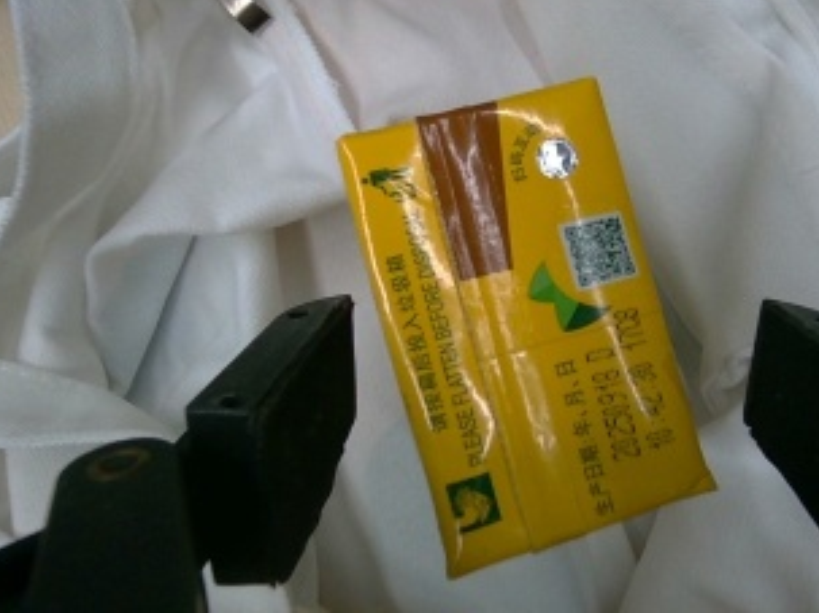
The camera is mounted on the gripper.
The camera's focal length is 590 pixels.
Query: Does the yellow juice carton at column 509, row 268 measure less than 2.9 inches from side to side?
(A) No
(B) Yes
Result: (B) Yes
